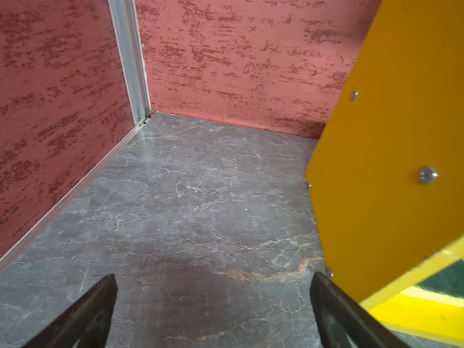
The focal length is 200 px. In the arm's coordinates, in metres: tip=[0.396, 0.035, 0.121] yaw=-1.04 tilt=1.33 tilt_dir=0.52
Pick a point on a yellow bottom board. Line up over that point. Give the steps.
Yellow bottom board: at (424, 318)
Going straight down, the gripper lands at: (203, 344)
Error right in the image ≈ 0.202 m
Error up in the image ≈ 0.016 m
Image right, in the arm's axes = (cos(yaw), sin(yaw)) = (cos(-1.04), sin(-1.04)) = (0.506, -0.862)
Image up, in the arm's axes = (-sin(yaw), cos(yaw)) = (0.862, 0.506)
Move = error right * image right + error up * image up = 0.202 * (0.506, -0.862) + 0.016 * (0.862, 0.506) = (0.116, -0.166) m
Goal = tip + move = (0.396, 0.035) + (0.116, -0.166) = (0.512, -0.131) m
Length of the move = sqrt(0.116^2 + (-0.166)^2) = 0.203 m
Lined up before the move (within 0.02 m)? 0.203 >= 0.02, so no
